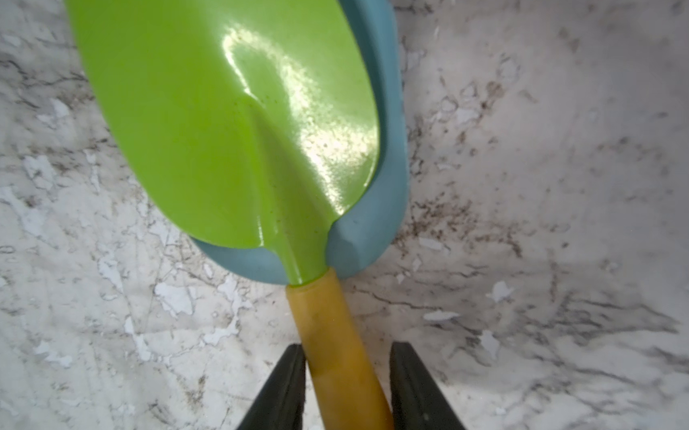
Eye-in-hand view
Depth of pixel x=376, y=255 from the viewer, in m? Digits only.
0.090

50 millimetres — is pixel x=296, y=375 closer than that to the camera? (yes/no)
no

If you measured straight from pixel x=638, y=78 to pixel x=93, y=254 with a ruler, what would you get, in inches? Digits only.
7.6

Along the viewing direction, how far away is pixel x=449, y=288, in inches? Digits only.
3.8

